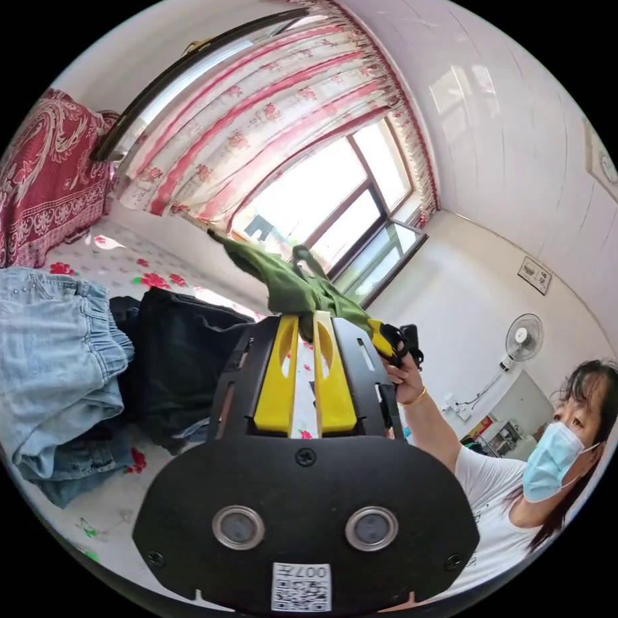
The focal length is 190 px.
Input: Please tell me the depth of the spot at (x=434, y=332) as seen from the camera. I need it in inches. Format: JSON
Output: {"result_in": 76.9}
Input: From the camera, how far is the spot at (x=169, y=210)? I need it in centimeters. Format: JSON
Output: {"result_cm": 104.2}
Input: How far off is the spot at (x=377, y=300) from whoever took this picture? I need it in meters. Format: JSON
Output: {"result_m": 2.420}
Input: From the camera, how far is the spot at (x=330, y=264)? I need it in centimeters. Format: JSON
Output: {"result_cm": 252.5}
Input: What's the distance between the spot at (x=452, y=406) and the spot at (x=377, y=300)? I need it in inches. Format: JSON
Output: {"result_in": 63.7}
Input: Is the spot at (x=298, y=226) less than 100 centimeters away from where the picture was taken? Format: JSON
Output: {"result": false}
